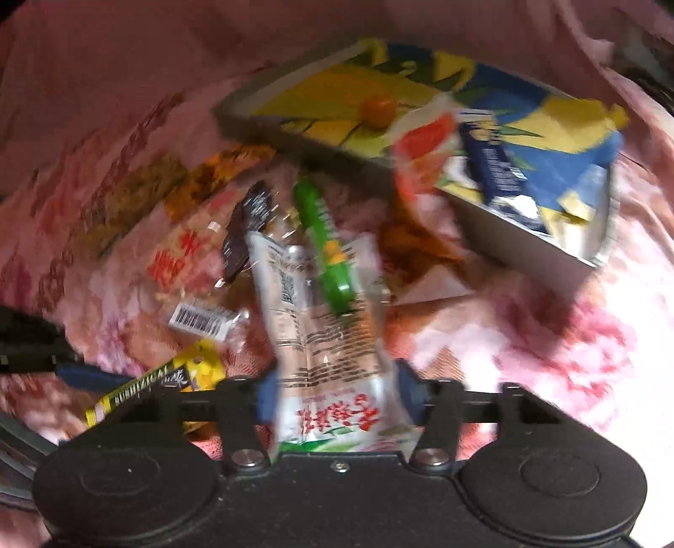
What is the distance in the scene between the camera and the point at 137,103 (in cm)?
33.7

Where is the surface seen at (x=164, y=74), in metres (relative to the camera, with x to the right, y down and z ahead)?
(-0.283, -0.350, 0.359)

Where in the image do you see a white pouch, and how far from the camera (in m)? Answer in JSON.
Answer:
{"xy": [324, 358], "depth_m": 0.155}

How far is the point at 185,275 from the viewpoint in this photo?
181 mm

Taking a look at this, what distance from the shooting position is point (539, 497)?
3.8 centimetres

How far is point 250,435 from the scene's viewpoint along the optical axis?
6.4 centimetres

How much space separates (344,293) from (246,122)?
18.7cm

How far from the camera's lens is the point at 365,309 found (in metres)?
0.163

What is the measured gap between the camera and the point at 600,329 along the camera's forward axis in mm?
155

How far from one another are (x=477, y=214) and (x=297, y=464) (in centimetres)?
15.4

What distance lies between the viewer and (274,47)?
36.4 centimetres

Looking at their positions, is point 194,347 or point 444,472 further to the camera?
point 194,347

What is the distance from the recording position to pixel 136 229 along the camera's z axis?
226mm

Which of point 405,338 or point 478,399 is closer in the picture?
point 478,399

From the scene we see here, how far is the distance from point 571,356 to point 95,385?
0.288 meters

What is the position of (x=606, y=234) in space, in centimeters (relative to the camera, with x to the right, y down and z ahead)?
(16.2, -3.5, 13.8)

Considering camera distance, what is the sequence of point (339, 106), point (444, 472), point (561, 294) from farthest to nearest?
point (339, 106) → point (561, 294) → point (444, 472)

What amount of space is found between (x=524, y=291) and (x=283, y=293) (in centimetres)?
14.3
